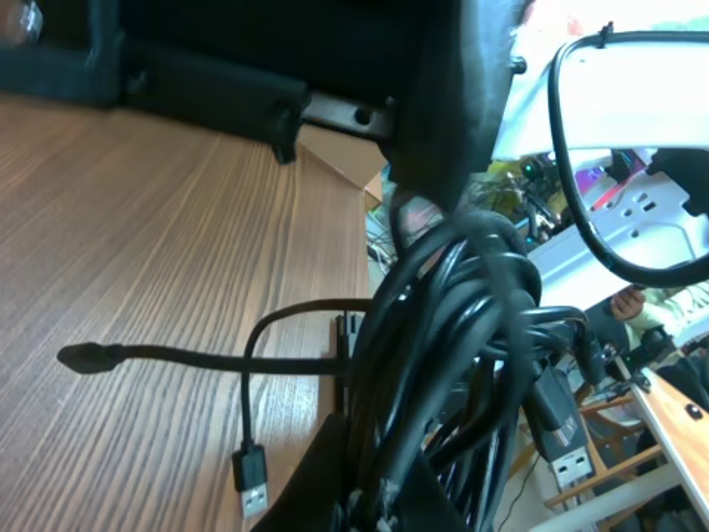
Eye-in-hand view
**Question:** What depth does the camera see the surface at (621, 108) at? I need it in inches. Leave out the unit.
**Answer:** 9.9

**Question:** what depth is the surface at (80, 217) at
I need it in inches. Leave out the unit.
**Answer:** 17.0

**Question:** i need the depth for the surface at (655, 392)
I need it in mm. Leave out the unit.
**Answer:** 1490

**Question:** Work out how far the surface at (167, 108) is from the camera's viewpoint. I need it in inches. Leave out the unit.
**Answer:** 5.3

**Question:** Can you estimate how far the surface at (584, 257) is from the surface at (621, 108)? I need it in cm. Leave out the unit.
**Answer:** 12.4

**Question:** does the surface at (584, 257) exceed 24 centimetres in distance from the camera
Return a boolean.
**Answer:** true

